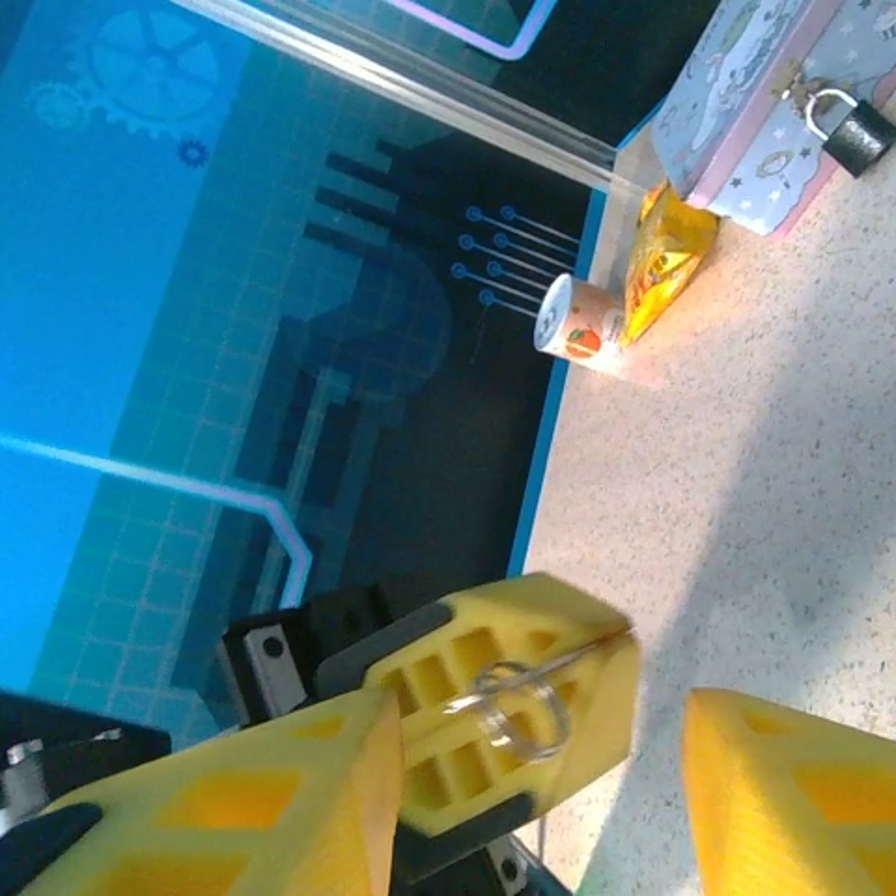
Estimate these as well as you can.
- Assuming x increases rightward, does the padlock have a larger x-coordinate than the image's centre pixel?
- yes
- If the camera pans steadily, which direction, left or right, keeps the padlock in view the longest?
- right
